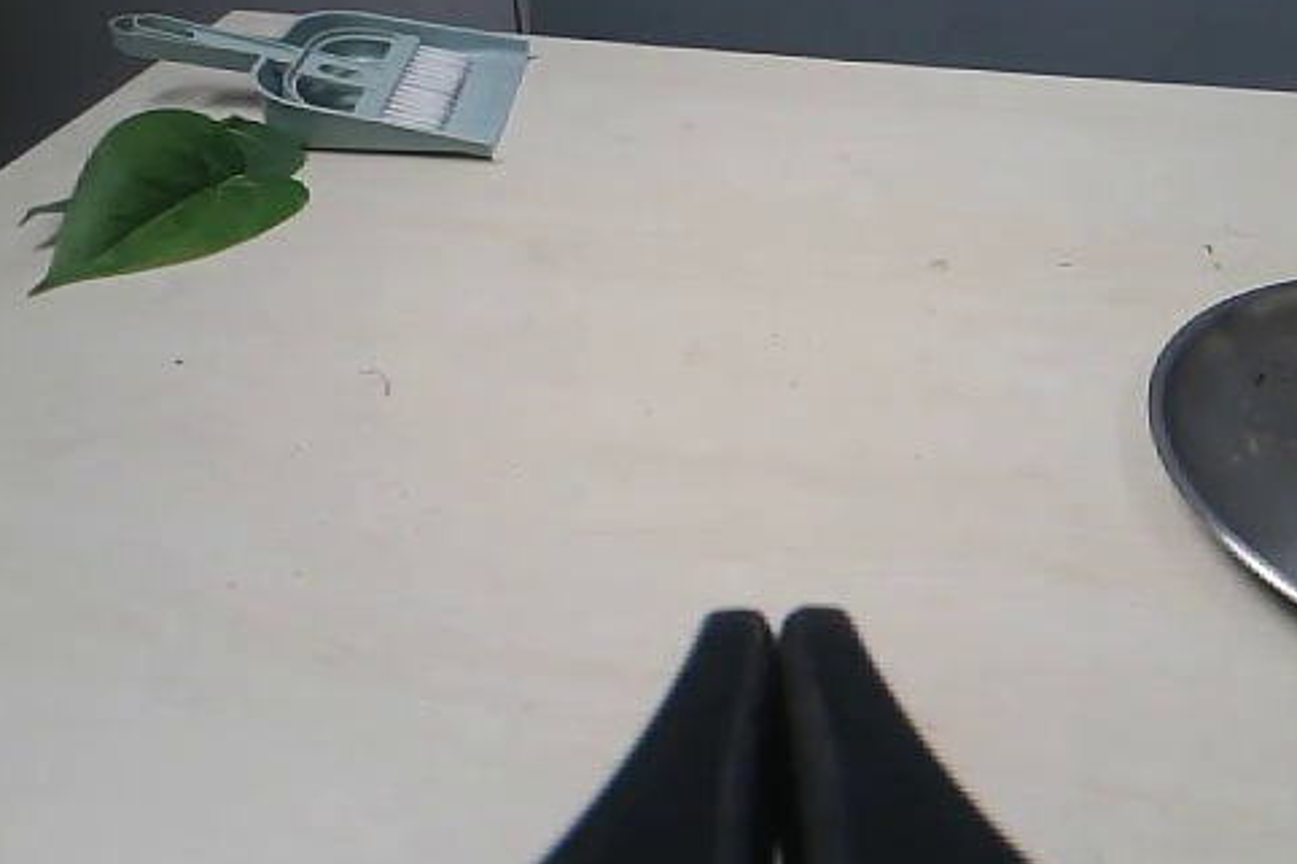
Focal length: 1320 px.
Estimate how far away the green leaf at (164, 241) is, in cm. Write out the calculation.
Physical span ≈ 9.8 cm
Endpoints: (76, 282), (297, 182)
Apparent span = sqrt((297 - 76)^2 + (282 - 182)^2) = 243 px
Distance from the camera = focal length * physical span / apparent span = 1320 * 9.8 / 243 = 53.2 cm
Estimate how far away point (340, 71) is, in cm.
62.8
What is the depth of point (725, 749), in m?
0.090
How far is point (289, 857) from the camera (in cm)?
30.0
